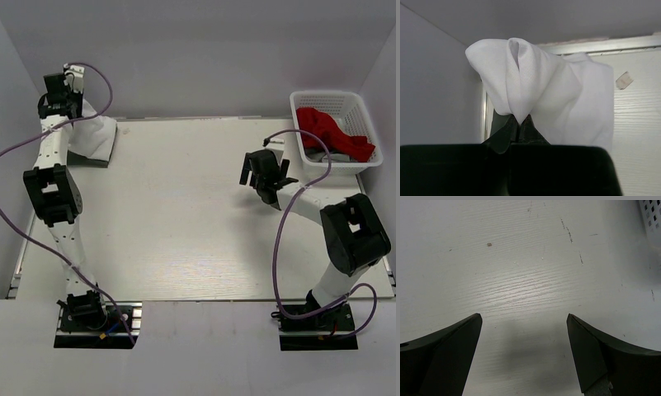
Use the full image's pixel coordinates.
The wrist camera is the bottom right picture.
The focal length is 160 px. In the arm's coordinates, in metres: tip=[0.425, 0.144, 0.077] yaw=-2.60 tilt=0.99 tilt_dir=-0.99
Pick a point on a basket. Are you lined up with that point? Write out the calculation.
Basket: pixel (653, 212)
Going straight down, the gripper lands at: (528, 317)
Offset right in the picture ~ 0.145 m
Offset up in the picture ~ 0.121 m
Picture right, in the arm's axes = (cos(yaw), sin(yaw)) = (cos(-2.60), sin(-2.60)) = (-0.857, -0.516)
Picture up, in the arm's axes = (-sin(yaw), cos(yaw)) = (0.516, -0.857)
Move = offset right * picture right + offset up * picture up = 0.145 * (-0.857, -0.516) + 0.121 * (0.516, -0.857) = (-0.062, -0.179) m
Goal = tip + move = (0.425, 0.144) + (-0.062, -0.179) = (0.363, -0.035) m
Distance to move = sqrt((-0.062)**2 + (-0.179)**2) = 0.189 m
Lined up (within 0.02 m)? 0.189 >= 0.02, so no
